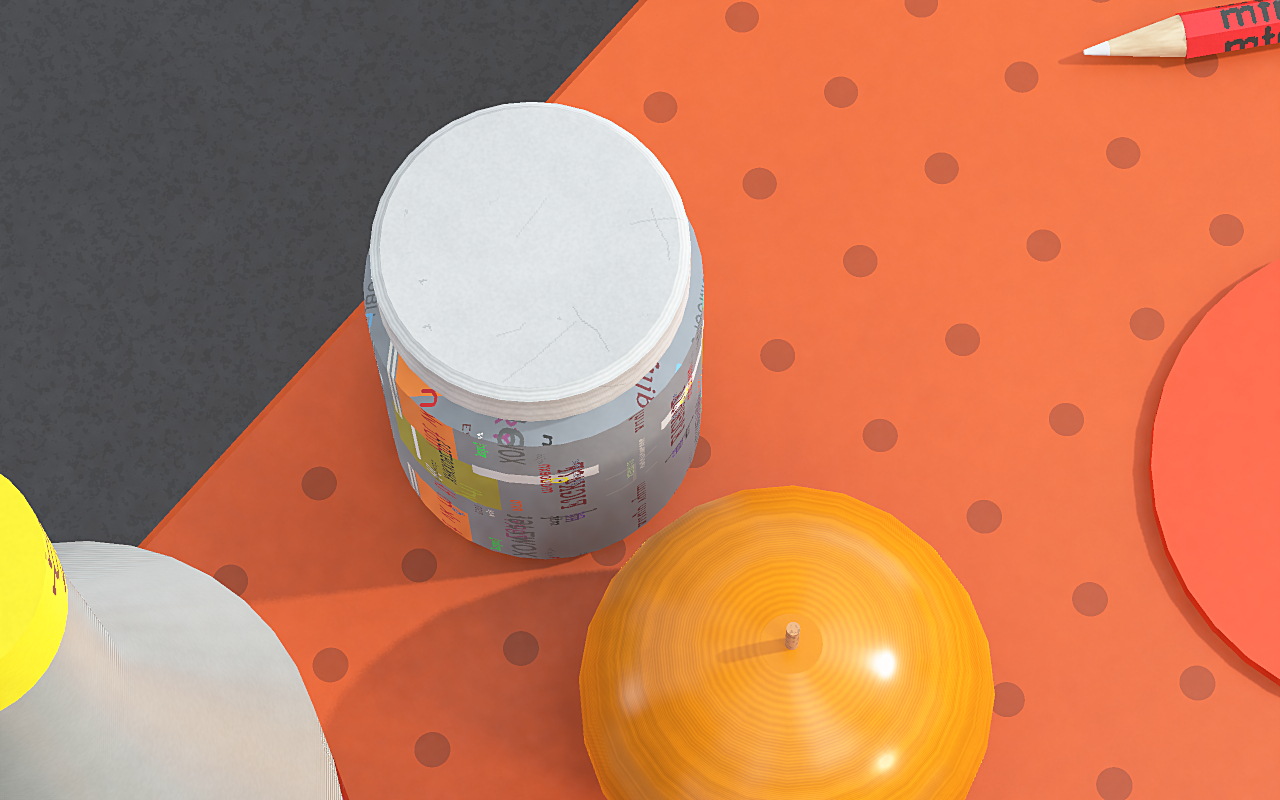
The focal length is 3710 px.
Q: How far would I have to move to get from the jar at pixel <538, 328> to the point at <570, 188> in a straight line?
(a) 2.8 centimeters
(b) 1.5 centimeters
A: a
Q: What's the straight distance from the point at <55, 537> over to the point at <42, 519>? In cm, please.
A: 1.0 centimeters
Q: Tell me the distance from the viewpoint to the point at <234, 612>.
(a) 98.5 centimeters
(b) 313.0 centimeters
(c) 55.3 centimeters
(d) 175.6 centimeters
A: c
